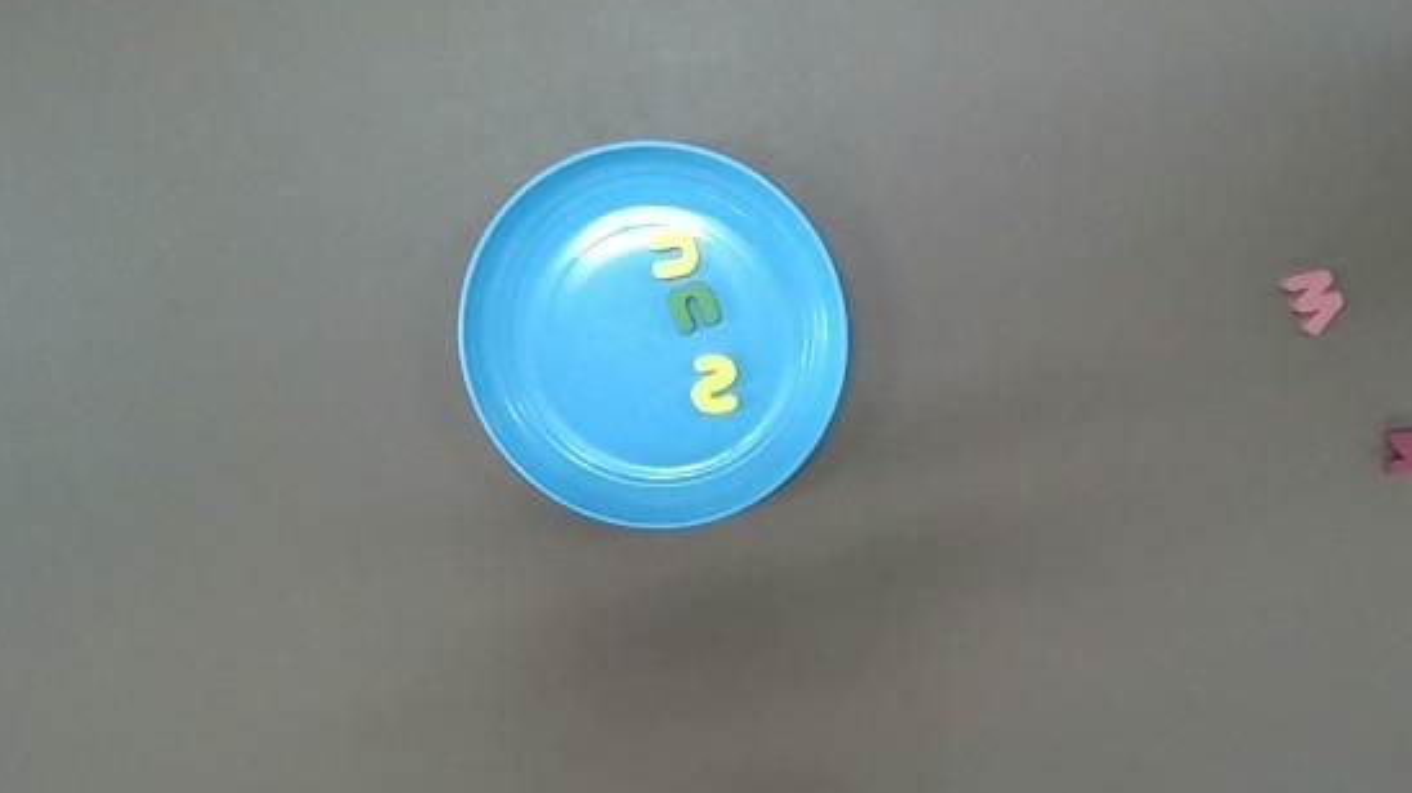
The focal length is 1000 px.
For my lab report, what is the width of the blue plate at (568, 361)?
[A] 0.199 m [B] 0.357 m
[A]
